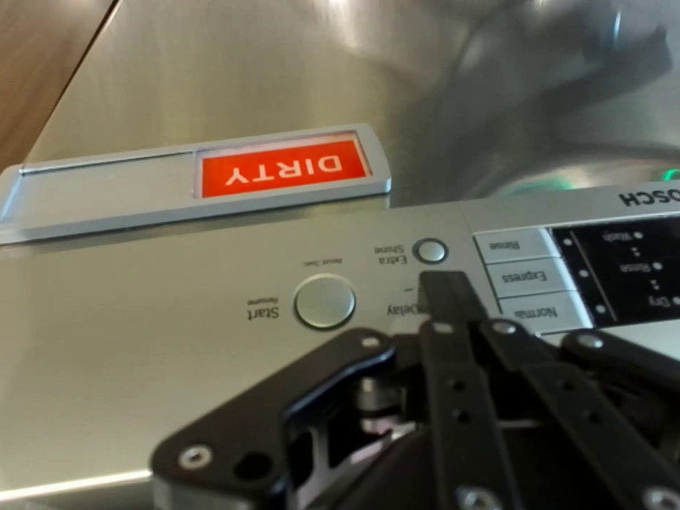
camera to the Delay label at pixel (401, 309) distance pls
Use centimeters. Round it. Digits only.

18

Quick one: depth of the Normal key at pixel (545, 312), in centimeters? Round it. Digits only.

18

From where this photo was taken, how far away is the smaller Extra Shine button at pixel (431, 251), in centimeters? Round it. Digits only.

19

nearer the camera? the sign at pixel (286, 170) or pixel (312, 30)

sign at pixel (286, 170)

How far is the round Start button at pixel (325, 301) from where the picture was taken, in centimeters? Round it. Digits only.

18

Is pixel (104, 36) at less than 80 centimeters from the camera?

Yes

